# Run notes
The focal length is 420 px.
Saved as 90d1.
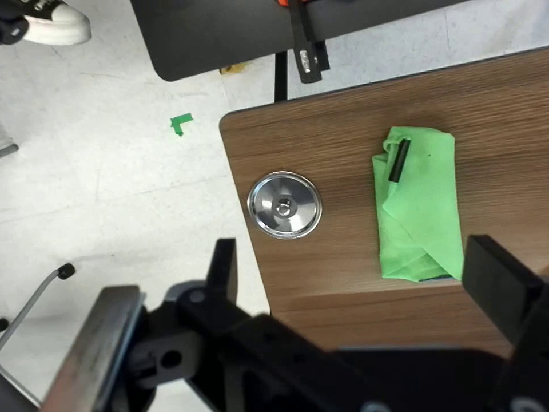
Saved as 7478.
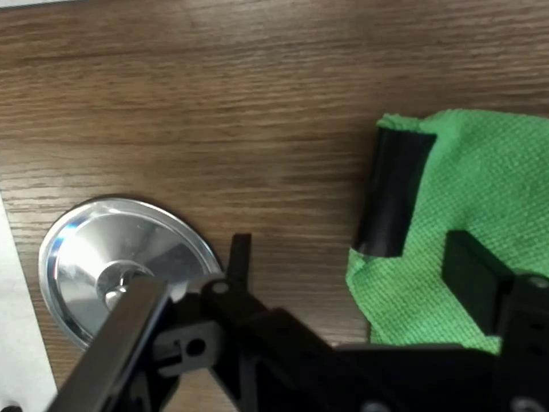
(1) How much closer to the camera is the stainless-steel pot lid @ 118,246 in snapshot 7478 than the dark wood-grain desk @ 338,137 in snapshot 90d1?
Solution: 307 millimetres.
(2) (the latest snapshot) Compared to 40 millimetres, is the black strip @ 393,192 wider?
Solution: Nope.
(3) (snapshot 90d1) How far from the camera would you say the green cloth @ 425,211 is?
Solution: 521 millimetres.
